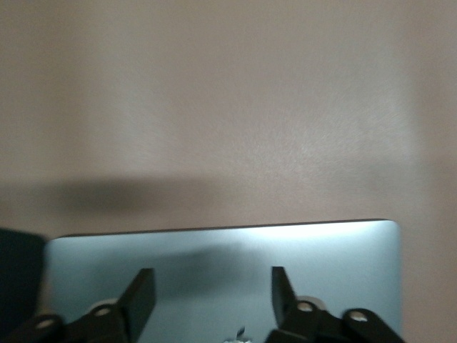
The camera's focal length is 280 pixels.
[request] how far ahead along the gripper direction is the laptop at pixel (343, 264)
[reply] About 80 millimeters, forward only.
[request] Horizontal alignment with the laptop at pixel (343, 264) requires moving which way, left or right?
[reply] right
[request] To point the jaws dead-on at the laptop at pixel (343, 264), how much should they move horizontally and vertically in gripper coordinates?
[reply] It's 111 millimeters to the right and 26 millimeters down in the gripper's frame.
